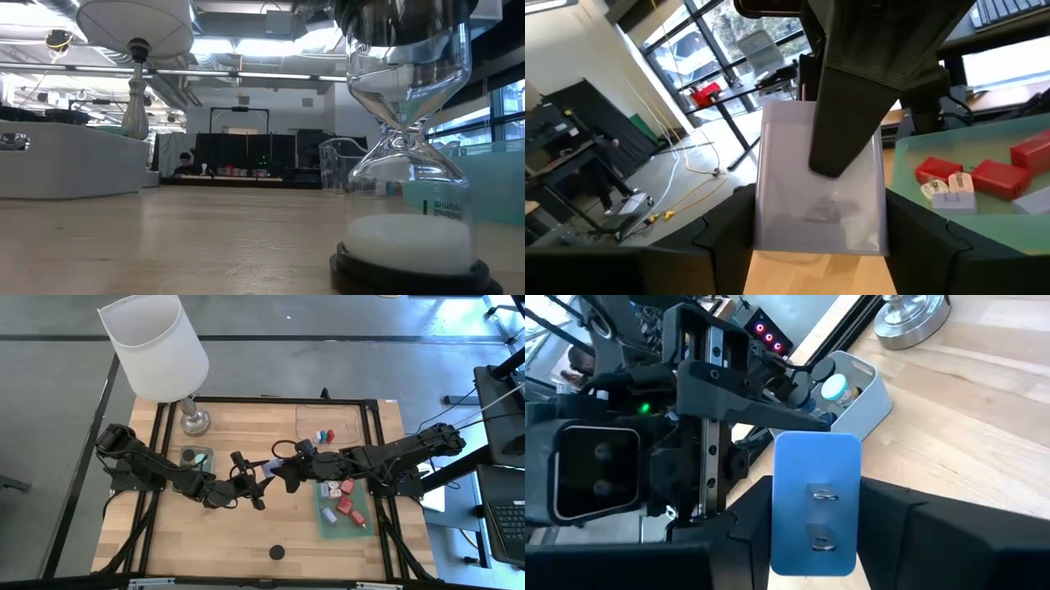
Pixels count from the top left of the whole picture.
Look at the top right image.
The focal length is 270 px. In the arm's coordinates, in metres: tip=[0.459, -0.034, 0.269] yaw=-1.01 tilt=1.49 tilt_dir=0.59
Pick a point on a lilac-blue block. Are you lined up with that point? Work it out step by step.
Lilac-blue block: at (820, 206)
Where the gripper would land if lowered straight down: (814, 196)
Offset right in the picture ≈ 0.004 m
Offset up in the picture ≈ -0.018 m
Picture right, in the arm's axes = (cos(yaw), sin(yaw)) = (cos(-1.01), sin(-1.01)) = (0.532, -0.847)
Picture up, in the arm's axes = (-sin(yaw), cos(yaw)) = (0.847, 0.532)
Move = offset right × picture right + offset up × picture up = 0.004 × (0.532, -0.847) + (-0.018) × (0.847, 0.532) = (-0.013, -0.013) m
Goal = tip + move = (0.459, -0.034) + (-0.013, -0.013) = (0.446, -0.047) m
Length of the move = √((-0.013)² + (-0.013)²) = 0.018 m
Lined up (within 0.02 m)? 0.018 < 0.02, so yes
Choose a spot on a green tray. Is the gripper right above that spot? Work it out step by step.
Green tray: at (910, 165)
Where the gripper would land if lowered straight down: (814, 196)
Offset right in the picture ≈ 0.126 m
Offset up in the picture ≈ 0.322 m
Picture right, in the arm's axes = (cos(yaw), sin(yaw)) = (cos(-1.01), sin(-1.01)) = (0.532, -0.847)
Picture up, in the arm's axes = (-sin(yaw), cos(yaw)) = (0.847, 0.532)
Move = offset right × picture right + offset up × picture up = 0.126 × (0.532, -0.847) + 0.322 × (0.847, 0.532) = (0.340, 0.065) m
Goal = tip + move = (0.459, -0.034) + (0.340, 0.065) = (0.799, 0.031) m
Length of the move = √(0.340² + 0.065²) = 0.346 m
Lined up (within 0.02 m)? 0.346 ≥ 0.02, so no
